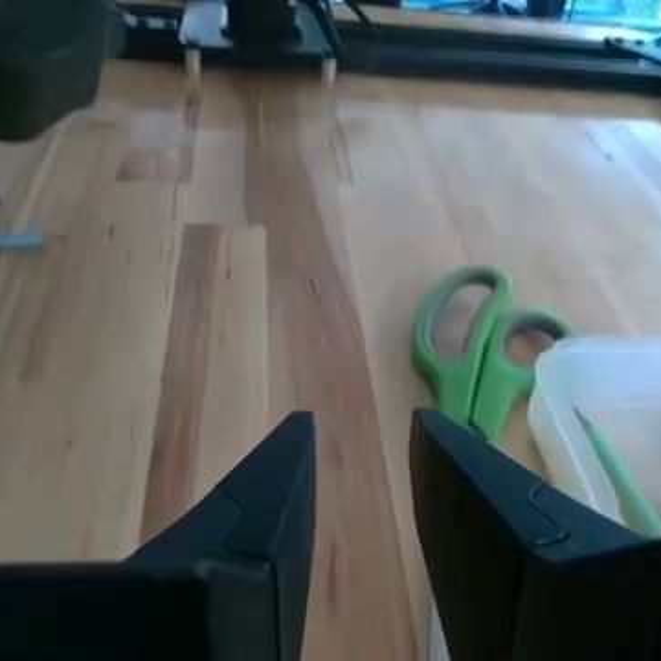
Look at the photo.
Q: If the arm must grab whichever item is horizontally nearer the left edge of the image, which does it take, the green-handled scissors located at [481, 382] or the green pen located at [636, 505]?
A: the green-handled scissors
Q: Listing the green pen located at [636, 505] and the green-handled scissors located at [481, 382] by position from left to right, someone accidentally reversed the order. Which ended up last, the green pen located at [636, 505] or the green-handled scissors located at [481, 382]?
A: the green-handled scissors
